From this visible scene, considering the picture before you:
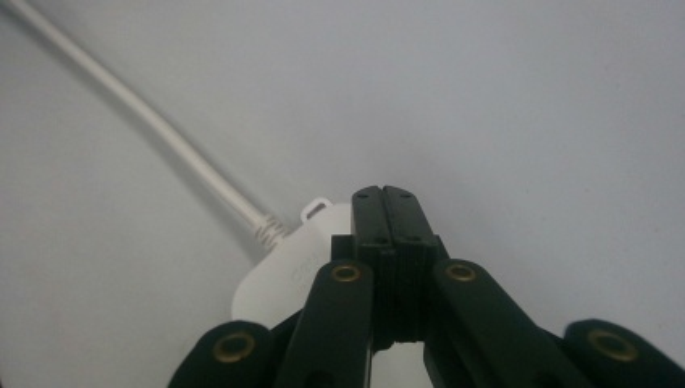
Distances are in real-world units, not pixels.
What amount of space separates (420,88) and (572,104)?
8.7cm

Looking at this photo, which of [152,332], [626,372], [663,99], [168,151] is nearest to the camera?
[626,372]

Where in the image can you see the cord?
[154,118]

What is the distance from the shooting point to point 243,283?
5.03 inches

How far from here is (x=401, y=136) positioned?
187 millimetres

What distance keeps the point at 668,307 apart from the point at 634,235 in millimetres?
34

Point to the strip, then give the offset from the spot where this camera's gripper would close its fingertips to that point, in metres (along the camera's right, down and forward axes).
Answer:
(283, 280), offset (-0.030, 0.023, 0.016)

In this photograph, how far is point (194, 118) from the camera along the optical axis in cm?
18.8

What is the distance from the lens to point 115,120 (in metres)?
0.18

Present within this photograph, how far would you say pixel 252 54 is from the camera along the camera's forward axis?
0.20 meters

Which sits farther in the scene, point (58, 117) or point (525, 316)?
point (58, 117)

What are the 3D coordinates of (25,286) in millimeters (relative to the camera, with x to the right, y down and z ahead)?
(-139, 41, 154)

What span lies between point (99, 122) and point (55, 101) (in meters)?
0.03

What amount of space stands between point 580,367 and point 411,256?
35mm

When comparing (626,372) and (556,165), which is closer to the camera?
(626,372)

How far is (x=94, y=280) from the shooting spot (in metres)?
0.16

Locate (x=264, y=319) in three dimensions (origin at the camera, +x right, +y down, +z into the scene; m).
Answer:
(-0.027, 0.043, 0.122)

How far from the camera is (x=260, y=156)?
181 millimetres

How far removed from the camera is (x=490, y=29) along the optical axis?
21.6 centimetres
